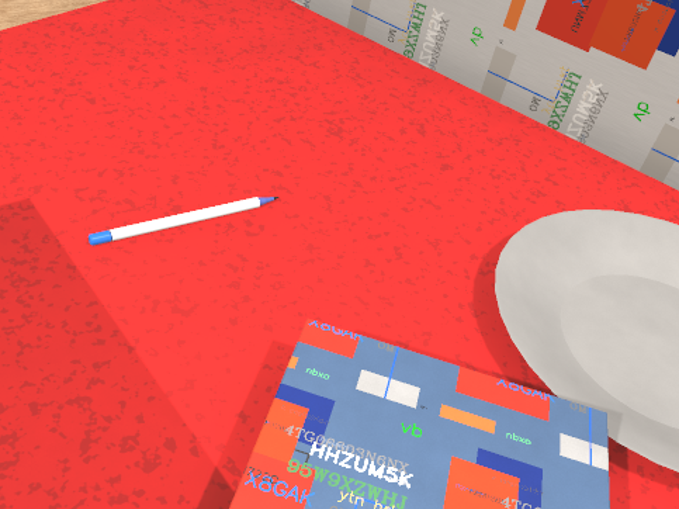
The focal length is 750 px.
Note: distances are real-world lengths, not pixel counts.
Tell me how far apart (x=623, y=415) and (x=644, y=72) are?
341mm

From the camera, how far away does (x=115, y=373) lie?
1.408ft

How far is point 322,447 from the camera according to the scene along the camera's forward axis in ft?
1.183

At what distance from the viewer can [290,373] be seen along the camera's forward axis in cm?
39.2

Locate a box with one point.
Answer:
(418, 487)

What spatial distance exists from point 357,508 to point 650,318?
12.06 inches

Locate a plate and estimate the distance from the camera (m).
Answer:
(640, 333), 0.533 m

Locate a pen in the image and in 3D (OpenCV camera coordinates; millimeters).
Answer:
(177, 220), at (-116, -25, 531)

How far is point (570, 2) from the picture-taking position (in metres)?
0.681

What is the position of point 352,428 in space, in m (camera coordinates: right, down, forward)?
(0.006, 0.087, 0.373)

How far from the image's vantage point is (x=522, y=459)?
37.8 cm

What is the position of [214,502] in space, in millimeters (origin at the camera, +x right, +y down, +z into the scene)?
(-64, 128, 380)

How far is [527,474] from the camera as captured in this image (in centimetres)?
37.1

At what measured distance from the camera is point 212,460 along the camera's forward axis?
15.67 inches

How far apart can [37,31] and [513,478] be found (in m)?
0.606

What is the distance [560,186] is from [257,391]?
361mm

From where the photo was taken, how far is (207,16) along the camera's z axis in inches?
31.54
